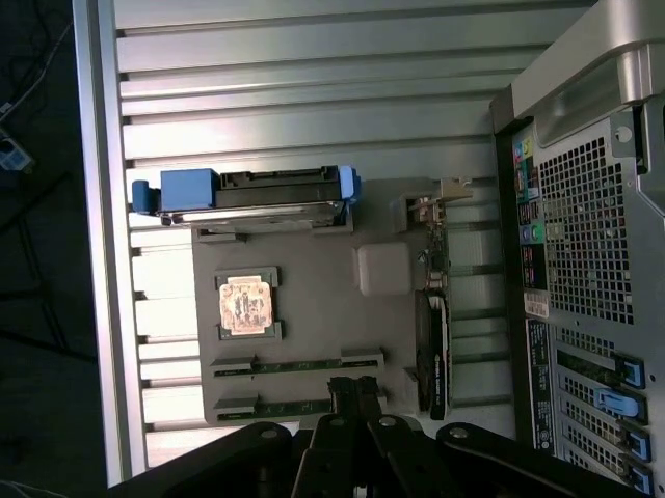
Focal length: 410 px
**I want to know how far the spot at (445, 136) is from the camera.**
37.0 cm

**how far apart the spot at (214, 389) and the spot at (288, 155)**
21.8 cm

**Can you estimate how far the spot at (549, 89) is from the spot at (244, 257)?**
26.1 cm

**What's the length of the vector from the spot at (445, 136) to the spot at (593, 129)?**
14.0 cm

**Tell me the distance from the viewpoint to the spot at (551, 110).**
29.4 cm

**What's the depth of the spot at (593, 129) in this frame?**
24.5 cm

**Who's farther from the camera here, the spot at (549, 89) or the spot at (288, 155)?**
the spot at (288, 155)

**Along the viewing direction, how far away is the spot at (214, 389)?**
35.8 cm

